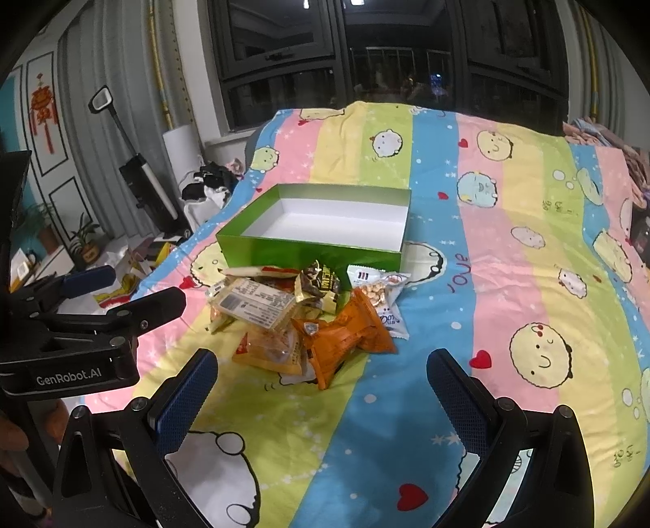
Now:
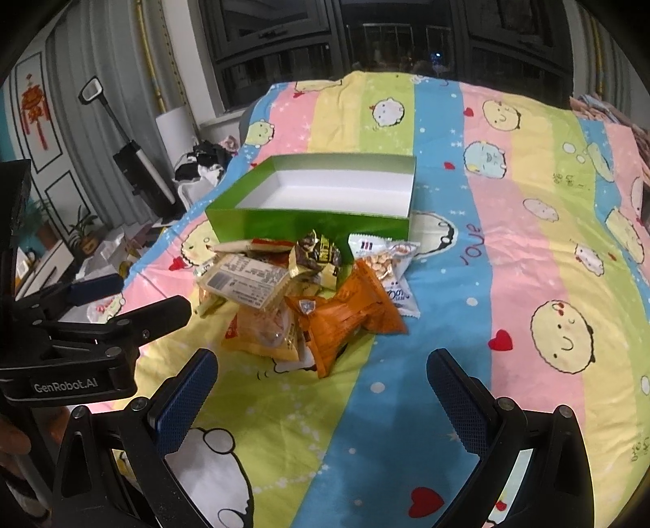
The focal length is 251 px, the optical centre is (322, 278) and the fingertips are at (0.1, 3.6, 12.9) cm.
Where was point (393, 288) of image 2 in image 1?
[385, 313]
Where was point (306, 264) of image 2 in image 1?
[310, 291]
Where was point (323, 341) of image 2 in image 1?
[325, 358]
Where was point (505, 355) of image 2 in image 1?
[485, 372]
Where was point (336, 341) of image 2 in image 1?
[335, 358]
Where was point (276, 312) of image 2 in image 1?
[283, 333]
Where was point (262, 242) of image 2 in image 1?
[271, 269]
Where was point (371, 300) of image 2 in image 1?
[366, 324]
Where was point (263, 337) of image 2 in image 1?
[271, 353]
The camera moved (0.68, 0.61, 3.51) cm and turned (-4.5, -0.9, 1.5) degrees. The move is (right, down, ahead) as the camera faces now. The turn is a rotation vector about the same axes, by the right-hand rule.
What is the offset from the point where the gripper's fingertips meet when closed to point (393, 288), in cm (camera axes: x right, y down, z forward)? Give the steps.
Match in image 1: (385, 313)
Lens distortion: small
With the camera's turn undone = (385, 313) rotated by (4.5, 0.9, -1.5) degrees = (389, 291)
Shift in x = 389 - 393 = -4 px, too small to triangulate
Depth by eye ≈ 22.3 cm
Right of the camera ≈ 6.5 cm
Down from the camera ≈ 0.9 cm
Offset = (right, down, depth) - fingertips = (6.5, 0.9, 22.3) - (0.1, 3.6, 12.9) = (6.4, -2.7, 9.4) cm
Between the fingers? no
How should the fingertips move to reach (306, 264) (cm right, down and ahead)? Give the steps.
Match in image 1: (310, 291)
Lens distortion: small
With the camera's turn undone = (310, 291) rotated by (4.5, 0.9, -1.5) degrees = (314, 272)
Shift in x = 314 - 306 = 8 px, too small to triangulate
Depth by eye ≈ 23.8 cm
Right of the camera = (x - centre x) * depth / focal length = (306 - 322) * 23.8 / 251 = -1.5 cm
Down from the camera = (y - centre y) * depth / focal length = (264 - 278) * 23.8 / 251 = -1.3 cm
Offset = (right, down, depth) - fingertips = (-1.5, -1.3, 23.8) - (0.1, 3.6, 12.9) = (-1.6, -4.9, 10.9) cm
Between the fingers? no
